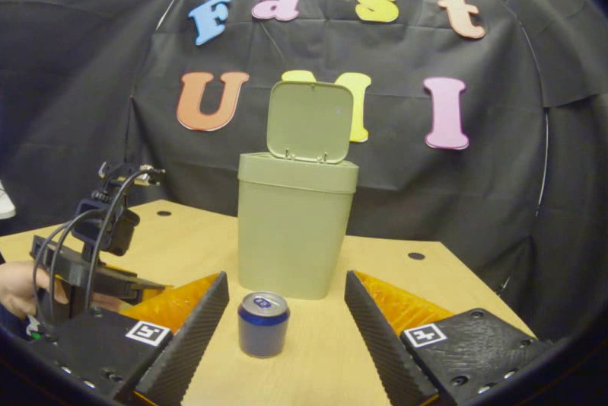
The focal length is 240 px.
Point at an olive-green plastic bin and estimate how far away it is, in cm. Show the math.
Location: (297, 178)
Edge pixels: (239, 180), (352, 196)
Size in the image = √((352 - 239)² + (196 - 180)²) = 114 px
True size ≈ 18.8 cm
Depth = focal length · true size / size in the image = 240 · 18.8 / 114 = 39.6 cm
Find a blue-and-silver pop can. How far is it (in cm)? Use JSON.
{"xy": [262, 309], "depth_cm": 24.4}
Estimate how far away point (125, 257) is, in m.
0.440
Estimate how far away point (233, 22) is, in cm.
93.4
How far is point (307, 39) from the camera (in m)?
0.889
